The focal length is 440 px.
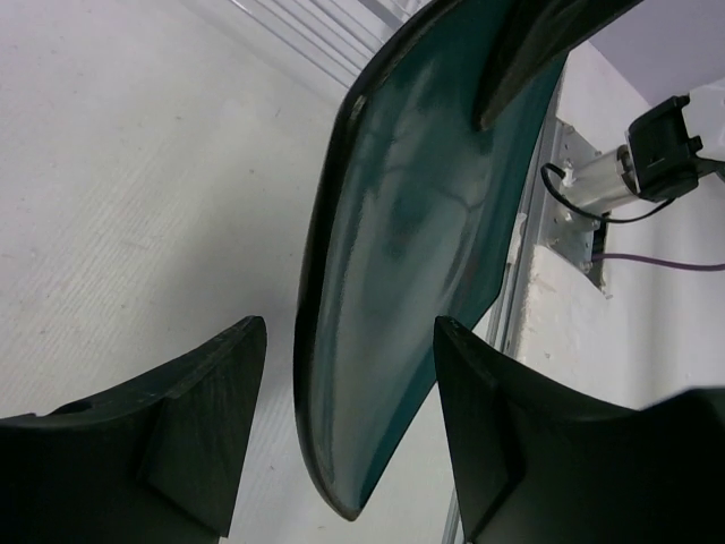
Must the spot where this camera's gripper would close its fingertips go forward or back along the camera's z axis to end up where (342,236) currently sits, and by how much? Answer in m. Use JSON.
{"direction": "back", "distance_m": 0.052}

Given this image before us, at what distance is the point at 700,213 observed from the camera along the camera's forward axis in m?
0.754

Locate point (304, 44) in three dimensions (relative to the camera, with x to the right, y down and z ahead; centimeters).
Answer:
(-5.6, -21.3, 40.2)

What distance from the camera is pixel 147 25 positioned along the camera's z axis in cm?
33.0

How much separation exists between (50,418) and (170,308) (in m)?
0.242

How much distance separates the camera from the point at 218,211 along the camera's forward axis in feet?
1.067

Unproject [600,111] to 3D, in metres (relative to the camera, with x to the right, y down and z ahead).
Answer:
(0.349, -0.246, 0.650)

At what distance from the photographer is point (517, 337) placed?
45.3 cm

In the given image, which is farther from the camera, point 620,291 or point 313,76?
point 620,291

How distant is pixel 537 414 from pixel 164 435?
6.3cm

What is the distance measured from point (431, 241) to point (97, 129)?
0.261 metres

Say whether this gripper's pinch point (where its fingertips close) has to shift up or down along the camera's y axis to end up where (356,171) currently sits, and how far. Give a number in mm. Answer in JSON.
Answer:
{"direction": "up", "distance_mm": 38}

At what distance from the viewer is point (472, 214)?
18.5cm

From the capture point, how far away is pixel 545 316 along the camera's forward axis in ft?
1.568

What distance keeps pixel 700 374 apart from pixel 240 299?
659 mm

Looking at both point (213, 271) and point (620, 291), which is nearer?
point (213, 271)

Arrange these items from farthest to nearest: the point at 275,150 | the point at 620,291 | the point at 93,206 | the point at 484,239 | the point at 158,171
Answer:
the point at 620,291 > the point at 275,150 > the point at 158,171 > the point at 93,206 > the point at 484,239

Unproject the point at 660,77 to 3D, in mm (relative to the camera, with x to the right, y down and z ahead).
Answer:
(465, -315, 689)

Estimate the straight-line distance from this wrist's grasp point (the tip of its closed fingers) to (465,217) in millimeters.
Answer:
68

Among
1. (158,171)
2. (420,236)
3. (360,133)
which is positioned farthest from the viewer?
(158,171)

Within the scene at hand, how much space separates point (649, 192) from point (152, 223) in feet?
1.539

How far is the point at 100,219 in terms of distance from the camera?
0.932ft

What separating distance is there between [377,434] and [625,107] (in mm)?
744

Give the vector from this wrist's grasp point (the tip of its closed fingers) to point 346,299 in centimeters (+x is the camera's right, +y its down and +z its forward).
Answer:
(0.1, -1.1, -3.5)

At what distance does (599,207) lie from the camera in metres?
0.525

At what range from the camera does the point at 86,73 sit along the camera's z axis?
11.79 inches

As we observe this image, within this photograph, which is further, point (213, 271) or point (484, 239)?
point (213, 271)
